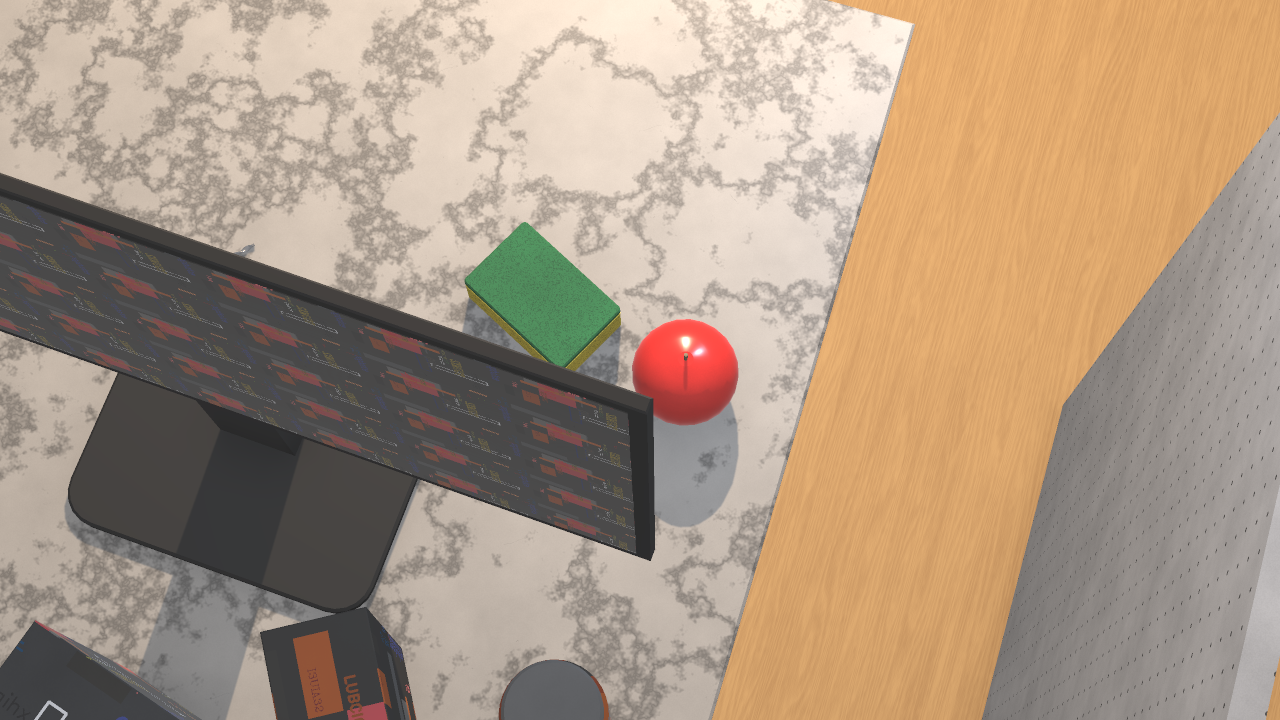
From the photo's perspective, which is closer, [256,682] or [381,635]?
[381,635]

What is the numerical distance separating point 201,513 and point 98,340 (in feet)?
0.741

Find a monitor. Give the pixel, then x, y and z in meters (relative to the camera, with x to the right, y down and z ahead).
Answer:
[308,389], at (-0.178, 0.016, 1.109)

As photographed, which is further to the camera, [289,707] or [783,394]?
[783,394]

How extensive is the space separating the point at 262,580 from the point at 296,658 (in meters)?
0.189

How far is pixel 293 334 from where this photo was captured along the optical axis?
994 millimetres

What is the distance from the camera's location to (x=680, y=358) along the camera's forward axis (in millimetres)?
1354

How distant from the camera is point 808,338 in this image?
1.425 meters

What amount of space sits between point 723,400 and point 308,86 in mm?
385

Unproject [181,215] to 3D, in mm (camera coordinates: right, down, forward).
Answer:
(-323, -102, 1454)

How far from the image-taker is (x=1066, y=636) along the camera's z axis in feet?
5.764

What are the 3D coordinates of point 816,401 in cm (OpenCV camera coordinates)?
(19.4, 4.6, 227.1)

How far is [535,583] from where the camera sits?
4.529 feet

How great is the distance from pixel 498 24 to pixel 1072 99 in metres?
1.060

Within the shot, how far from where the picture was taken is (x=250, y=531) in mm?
1382

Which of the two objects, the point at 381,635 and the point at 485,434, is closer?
the point at 485,434

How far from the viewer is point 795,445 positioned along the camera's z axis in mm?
2258

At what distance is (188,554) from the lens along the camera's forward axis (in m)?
1.378
